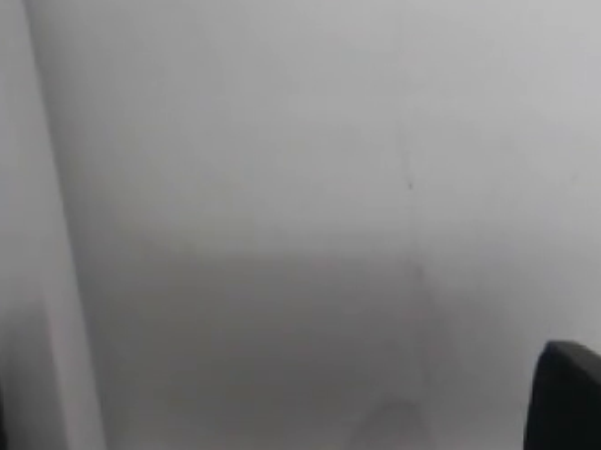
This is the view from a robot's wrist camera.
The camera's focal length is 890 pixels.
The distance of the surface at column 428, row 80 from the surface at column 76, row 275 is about 7.0 centimeters.
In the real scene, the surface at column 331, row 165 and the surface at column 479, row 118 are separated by 2.7 centimeters, point to point.
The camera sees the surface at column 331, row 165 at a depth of 15.4 centimeters.
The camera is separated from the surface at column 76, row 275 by 15.1 centimeters.
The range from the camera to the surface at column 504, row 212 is 15.2 centimeters.
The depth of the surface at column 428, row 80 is 15.6 centimeters.
